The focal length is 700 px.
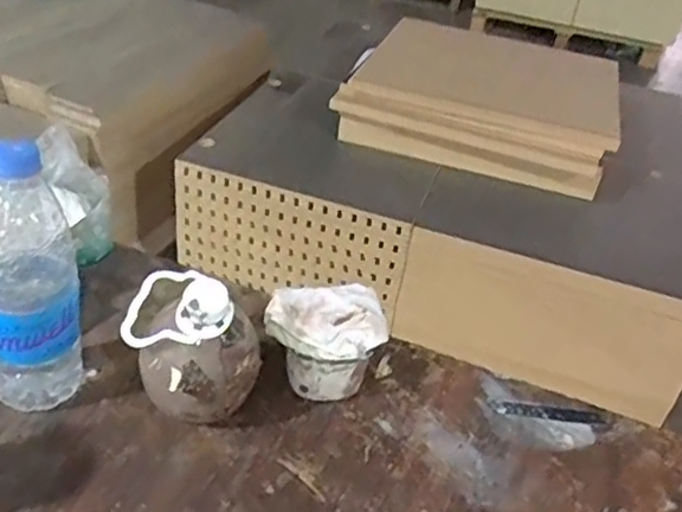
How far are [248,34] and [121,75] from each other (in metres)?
0.380

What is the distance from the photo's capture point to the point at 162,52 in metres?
1.935

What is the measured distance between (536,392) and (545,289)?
712 mm

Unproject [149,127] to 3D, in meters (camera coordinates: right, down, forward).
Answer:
(-0.541, -0.364, 1.989)

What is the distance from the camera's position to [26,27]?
74.42 inches

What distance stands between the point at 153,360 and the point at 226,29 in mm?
1535

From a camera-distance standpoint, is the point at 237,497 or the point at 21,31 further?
the point at 21,31

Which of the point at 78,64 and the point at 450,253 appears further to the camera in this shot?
the point at 78,64

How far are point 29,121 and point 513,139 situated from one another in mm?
998

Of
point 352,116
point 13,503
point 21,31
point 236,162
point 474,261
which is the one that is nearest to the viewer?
point 13,503

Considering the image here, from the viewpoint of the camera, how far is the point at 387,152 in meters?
1.558

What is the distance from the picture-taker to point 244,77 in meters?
1.921

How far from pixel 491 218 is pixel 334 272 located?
1.416 ft

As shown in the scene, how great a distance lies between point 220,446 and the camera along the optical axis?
53.4 centimetres

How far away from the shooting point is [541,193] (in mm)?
1470

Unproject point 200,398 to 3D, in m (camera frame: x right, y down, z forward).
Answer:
(-0.103, 0.104, 0.513)

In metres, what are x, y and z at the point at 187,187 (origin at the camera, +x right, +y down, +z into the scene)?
(-0.311, -0.138, 1.424)

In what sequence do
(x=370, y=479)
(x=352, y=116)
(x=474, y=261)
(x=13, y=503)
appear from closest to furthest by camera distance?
(x=13, y=503) → (x=370, y=479) → (x=474, y=261) → (x=352, y=116)

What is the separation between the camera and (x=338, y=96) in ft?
4.849

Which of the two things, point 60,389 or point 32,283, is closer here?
point 32,283

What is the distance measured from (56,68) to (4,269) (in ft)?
5.334

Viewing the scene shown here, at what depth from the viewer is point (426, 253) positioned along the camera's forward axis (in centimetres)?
134.2

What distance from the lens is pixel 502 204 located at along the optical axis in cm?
156.9
